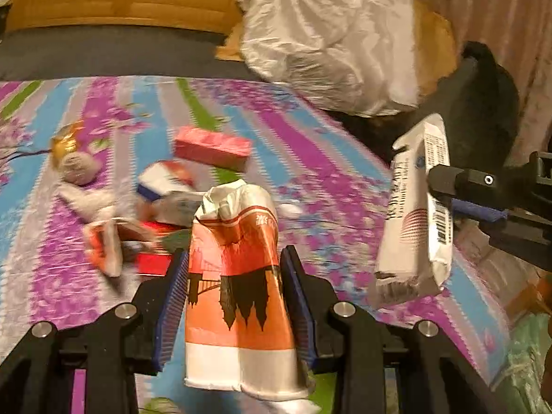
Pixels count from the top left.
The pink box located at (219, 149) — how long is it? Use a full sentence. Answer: At its longest, the pink box located at (219, 149) measures roughly 13.0 centimetres.
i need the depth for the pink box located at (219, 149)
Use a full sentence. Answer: The distance from the camera to the pink box located at (219, 149) is 48.4 centimetres.
